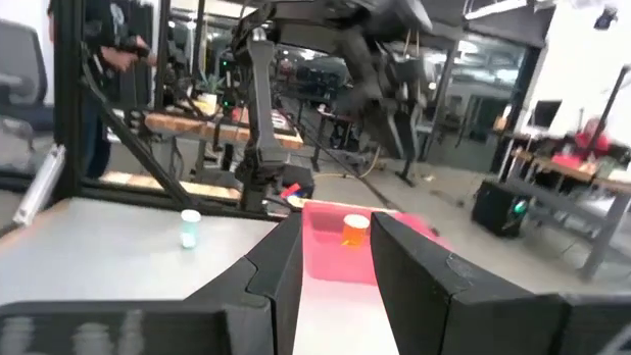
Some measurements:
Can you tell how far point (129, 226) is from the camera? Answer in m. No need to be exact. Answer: 0.64 m
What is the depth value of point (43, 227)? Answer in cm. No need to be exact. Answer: 58 cm
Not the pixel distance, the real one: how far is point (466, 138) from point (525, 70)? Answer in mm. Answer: 975 mm
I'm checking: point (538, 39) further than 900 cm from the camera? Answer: no
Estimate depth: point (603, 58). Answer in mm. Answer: 3138 mm
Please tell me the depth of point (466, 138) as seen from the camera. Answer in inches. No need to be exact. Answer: 161 in
